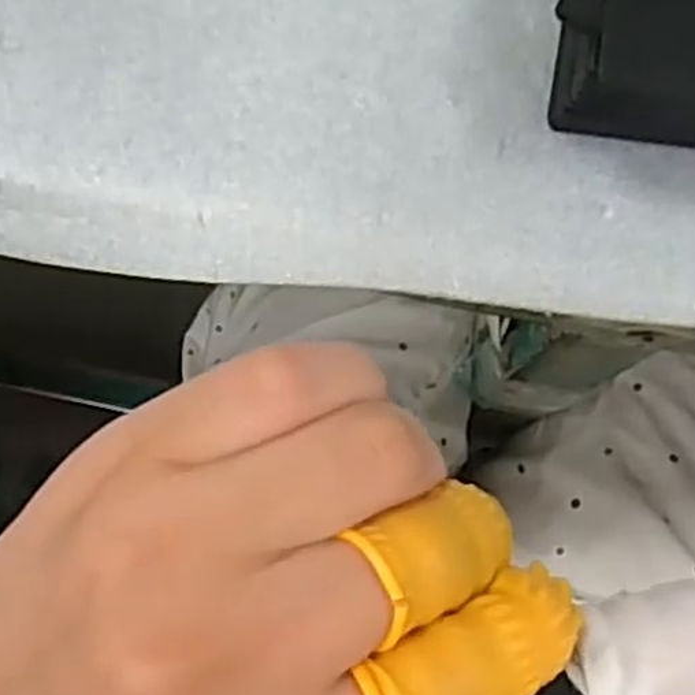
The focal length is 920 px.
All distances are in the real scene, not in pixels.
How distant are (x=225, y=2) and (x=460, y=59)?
0.073 meters

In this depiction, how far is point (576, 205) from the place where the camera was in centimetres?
29.1

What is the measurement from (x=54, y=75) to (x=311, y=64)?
78mm

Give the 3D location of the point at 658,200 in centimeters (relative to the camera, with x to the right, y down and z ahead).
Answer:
(9.0, -4.1, 29.3)

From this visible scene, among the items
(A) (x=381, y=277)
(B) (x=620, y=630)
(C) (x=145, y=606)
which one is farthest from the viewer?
(A) (x=381, y=277)

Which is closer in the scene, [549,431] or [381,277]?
[381,277]

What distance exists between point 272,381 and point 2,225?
189 millimetres

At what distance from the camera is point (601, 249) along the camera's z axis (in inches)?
11.35

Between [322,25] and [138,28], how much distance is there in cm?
5.6

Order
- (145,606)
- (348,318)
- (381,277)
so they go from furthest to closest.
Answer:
(348,318) > (381,277) > (145,606)

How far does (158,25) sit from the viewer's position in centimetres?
29.6

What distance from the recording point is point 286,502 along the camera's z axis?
131mm

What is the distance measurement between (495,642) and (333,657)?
25 millimetres

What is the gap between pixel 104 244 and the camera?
0.288 meters

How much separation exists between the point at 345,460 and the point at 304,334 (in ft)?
0.982

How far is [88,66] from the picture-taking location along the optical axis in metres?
0.291

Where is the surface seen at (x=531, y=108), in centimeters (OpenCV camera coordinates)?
(5.3, -6.9, 29.6)

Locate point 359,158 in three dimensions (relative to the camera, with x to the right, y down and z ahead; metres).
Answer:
(0.002, -0.054, 0.284)

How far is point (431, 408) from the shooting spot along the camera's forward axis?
449mm

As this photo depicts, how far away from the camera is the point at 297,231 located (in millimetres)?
282

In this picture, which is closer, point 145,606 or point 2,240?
point 145,606

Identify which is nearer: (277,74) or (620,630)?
(620,630)

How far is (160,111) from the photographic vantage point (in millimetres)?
291
